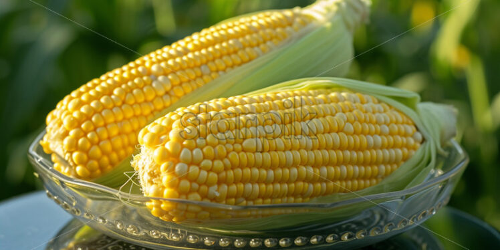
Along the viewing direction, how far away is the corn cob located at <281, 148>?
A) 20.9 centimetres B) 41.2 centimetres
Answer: B
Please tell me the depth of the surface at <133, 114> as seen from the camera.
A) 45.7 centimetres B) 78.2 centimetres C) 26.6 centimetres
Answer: A
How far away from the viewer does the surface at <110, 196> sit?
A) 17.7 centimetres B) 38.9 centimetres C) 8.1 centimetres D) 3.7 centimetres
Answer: B
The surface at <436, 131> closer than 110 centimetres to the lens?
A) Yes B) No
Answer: A
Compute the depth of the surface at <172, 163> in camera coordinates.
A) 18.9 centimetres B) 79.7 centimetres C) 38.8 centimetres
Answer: C
